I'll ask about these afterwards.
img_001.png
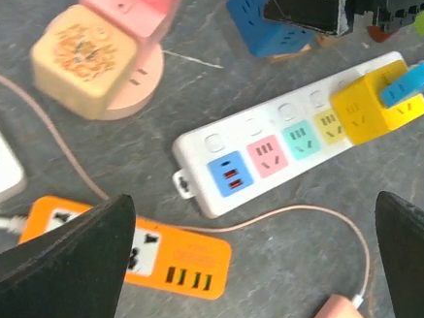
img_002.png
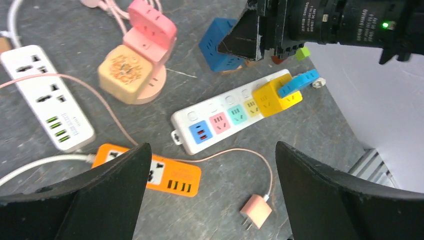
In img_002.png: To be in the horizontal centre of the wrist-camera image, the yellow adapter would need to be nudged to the right.
